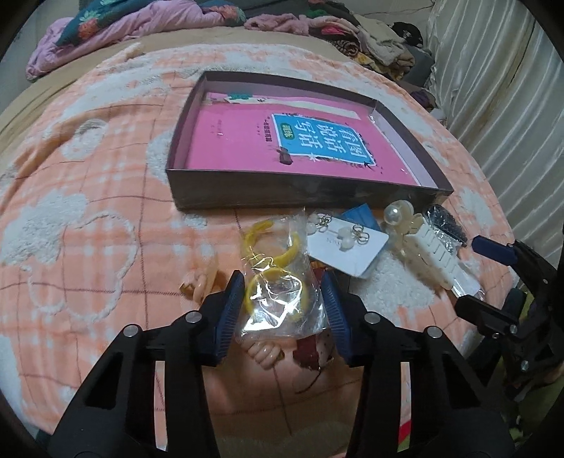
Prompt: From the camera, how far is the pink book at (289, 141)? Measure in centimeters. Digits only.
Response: 22.5

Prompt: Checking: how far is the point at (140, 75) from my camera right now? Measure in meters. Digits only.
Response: 0.289

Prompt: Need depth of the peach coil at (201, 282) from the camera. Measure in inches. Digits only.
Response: 5.0

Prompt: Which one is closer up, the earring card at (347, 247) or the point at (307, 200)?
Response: earring card at (347, 247)

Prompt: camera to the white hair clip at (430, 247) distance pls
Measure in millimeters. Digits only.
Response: 160

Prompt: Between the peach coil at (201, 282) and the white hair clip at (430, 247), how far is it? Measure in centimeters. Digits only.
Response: 18.7

